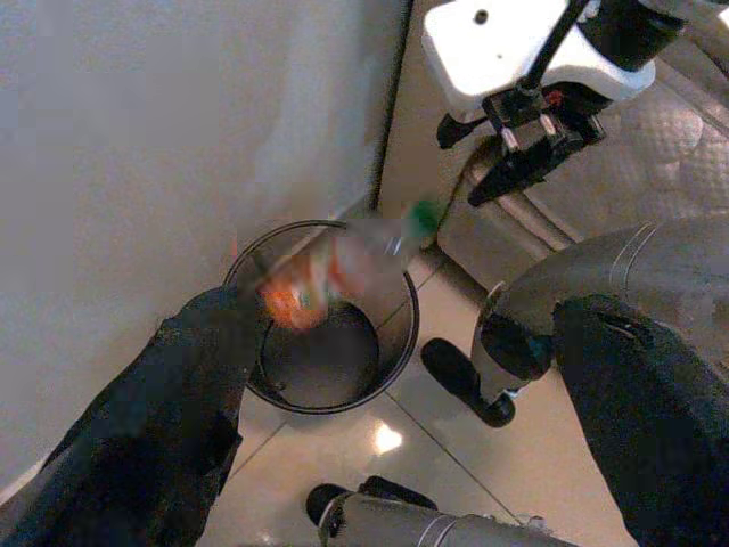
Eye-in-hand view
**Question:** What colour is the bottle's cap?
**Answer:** Green.

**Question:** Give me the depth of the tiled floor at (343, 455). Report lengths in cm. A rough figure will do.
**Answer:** 79 cm

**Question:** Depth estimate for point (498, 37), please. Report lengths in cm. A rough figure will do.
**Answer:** 18 cm

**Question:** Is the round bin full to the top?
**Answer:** No, it looks mostly empty.

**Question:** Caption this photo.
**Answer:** Robot arms work above a round bin on a shiny tiled floor next to a wall.

